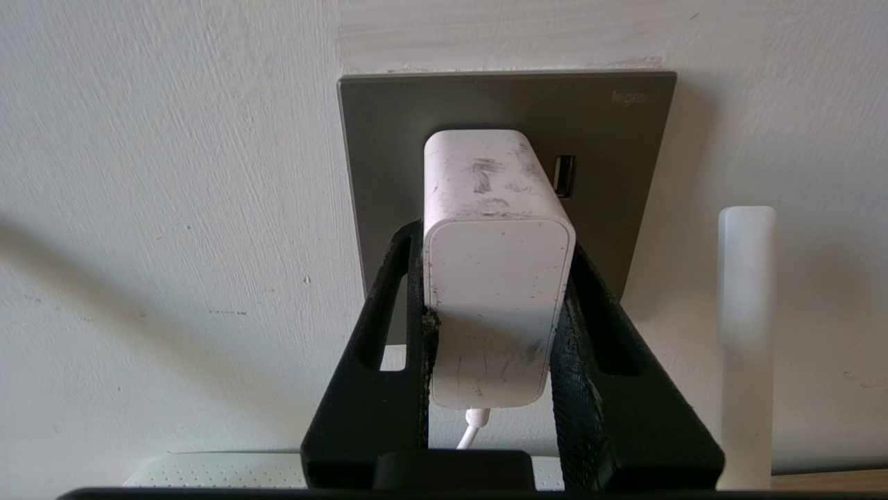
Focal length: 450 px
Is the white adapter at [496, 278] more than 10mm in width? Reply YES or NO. YES
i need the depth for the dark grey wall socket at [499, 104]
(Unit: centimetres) 11.6cm
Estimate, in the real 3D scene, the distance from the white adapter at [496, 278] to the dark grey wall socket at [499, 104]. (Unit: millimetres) 49mm
